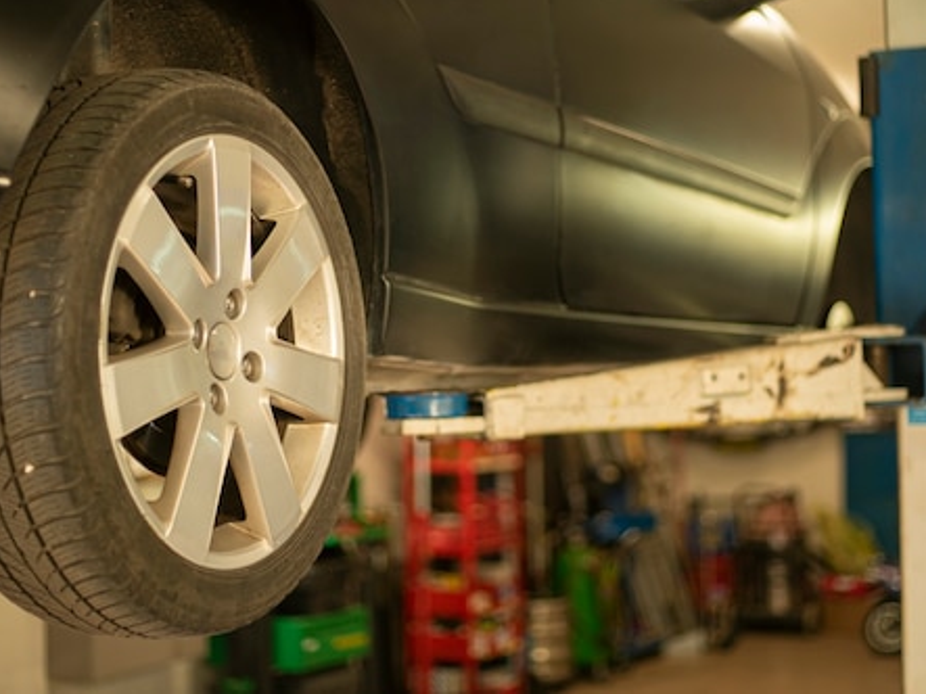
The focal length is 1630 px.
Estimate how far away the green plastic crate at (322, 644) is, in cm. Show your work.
Endpoints: (271, 647), (372, 633)
Real size ~ 40.4 cm
Size in pixels = sqrt((372 - 271)**2 + (647 - 633)**2) = 102 px
Depth = focal length * real size / size in pixels = 1630 * 40.4 / 102 = 645.6 cm
